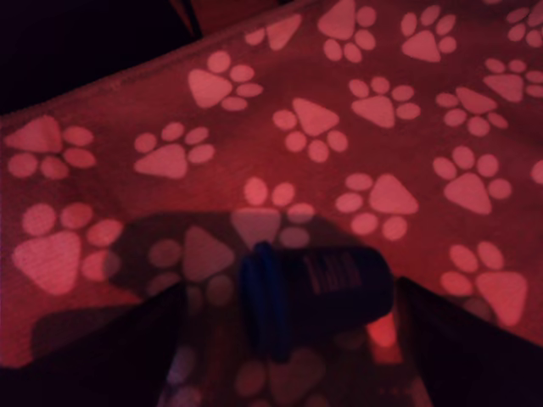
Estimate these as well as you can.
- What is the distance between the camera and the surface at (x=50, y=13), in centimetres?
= 20
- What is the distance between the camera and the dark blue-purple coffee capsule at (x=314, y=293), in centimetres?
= 11
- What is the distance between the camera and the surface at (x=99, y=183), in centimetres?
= 14
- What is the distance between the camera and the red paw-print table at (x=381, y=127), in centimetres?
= 18
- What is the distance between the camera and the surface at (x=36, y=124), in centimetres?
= 15
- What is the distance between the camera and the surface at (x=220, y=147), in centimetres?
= 16
